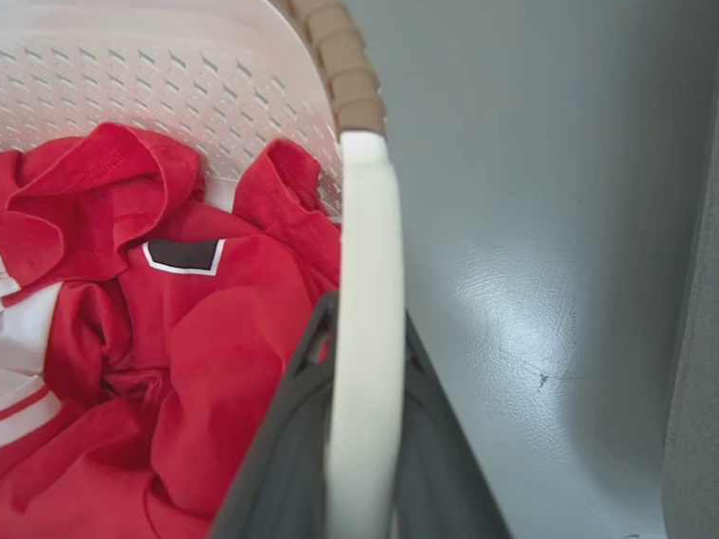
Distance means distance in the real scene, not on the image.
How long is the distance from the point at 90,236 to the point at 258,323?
0.375 ft

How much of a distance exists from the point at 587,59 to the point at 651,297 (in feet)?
0.69

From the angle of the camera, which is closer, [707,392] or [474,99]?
[707,392]

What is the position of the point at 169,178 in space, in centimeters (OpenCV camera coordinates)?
(-8.5, -4.1, 20.3)

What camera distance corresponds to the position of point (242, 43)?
0.15m

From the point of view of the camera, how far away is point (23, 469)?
0.17 metres

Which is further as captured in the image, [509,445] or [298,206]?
[509,445]

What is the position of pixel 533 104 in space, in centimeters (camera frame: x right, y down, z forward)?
(15.1, -14.4, 40.4)

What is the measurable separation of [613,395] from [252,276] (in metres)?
0.33

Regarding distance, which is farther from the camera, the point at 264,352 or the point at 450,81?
the point at 450,81

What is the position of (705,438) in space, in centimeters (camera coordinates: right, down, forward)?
(15.5, 7.6, 20.9)

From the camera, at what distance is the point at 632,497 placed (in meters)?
0.38

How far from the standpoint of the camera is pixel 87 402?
20.3cm

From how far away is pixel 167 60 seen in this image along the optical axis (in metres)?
0.17

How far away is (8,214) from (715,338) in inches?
13.16

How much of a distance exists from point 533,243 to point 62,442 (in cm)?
35.5

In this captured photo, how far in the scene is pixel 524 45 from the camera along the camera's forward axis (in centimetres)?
40.9

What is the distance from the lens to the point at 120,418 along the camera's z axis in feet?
0.60

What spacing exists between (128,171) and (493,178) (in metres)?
0.30

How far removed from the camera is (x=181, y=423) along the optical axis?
163mm

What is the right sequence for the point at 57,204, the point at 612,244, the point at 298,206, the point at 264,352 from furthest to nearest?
the point at 612,244 → the point at 57,204 → the point at 298,206 → the point at 264,352

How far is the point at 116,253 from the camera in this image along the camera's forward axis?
217 mm

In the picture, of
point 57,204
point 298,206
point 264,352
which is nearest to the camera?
point 264,352
